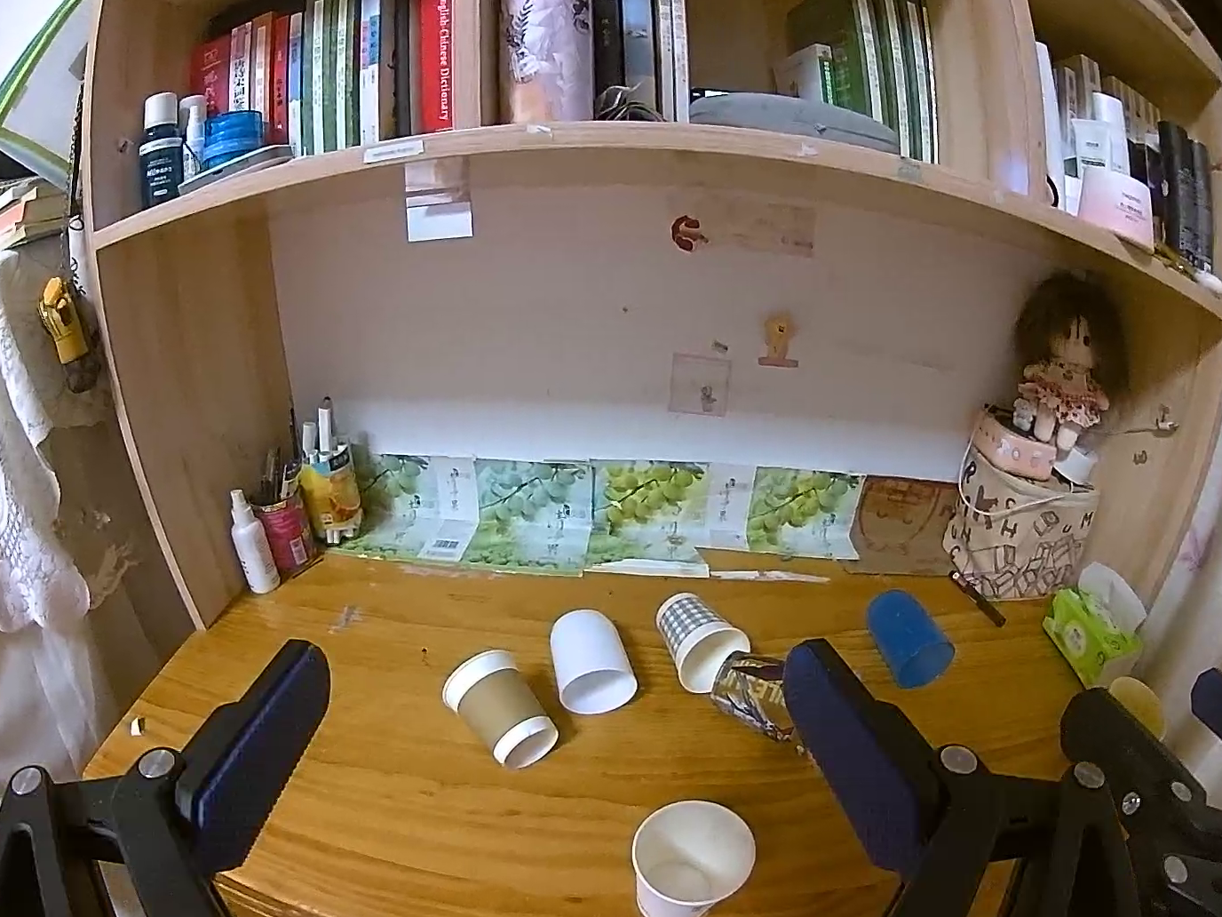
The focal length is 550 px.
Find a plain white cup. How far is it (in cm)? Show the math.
Pixel: (596, 681)
Endpoints: (555, 673), (624, 650)
Size in the image = √((624 - 555)² + (673 - 650)²) = 73 px
Actual size ≈ 6.3 cm
Distance = focal length × actual size / size in the image = 550 × 6.3 / 73 = 47.5 cm
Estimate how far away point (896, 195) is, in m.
0.47
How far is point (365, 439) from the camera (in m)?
0.73
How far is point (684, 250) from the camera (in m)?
0.56
